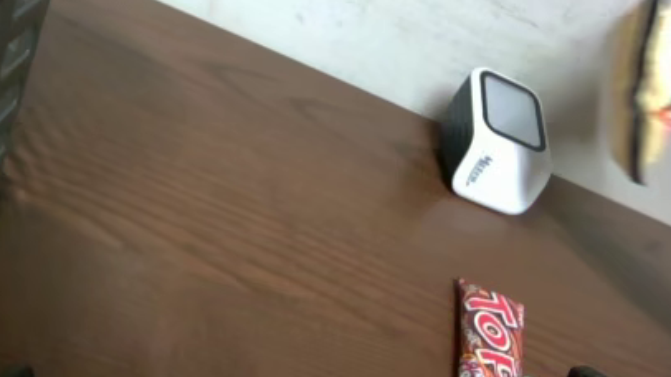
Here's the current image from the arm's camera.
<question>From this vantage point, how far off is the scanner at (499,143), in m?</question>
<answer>Roughly 0.488 metres.</answer>
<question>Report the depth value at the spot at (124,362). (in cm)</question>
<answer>About 23.7 centimetres.</answer>
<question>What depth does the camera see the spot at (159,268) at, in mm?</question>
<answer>286 millimetres or so.</answer>
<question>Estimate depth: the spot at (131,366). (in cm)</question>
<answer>23.7 centimetres or so.</answer>
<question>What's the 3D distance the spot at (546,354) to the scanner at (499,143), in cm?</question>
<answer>It's about 18.6 centimetres.</answer>
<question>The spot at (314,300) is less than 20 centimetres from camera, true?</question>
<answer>no</answer>
